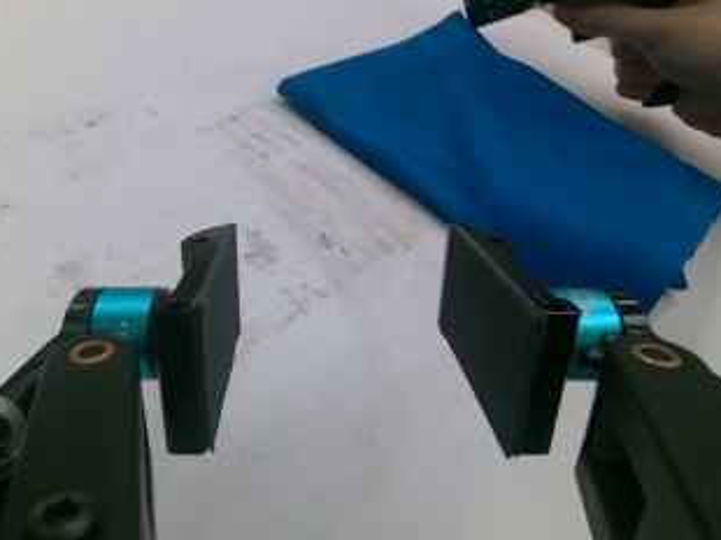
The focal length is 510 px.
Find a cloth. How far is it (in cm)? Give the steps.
Position in the image: (501, 157)
Edge pixels: (354, 56), (684, 264)
Apparent span = √((684 - 354)² + (264 - 56)²) = 390 px
Physical span ≈ 22.3 cm
Distance from the camera = focal length × physical span / apparent span = 510 × 22.3 / 390 = 29.2 cm
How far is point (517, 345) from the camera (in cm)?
8.1
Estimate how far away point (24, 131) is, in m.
0.25
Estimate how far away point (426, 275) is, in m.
0.22
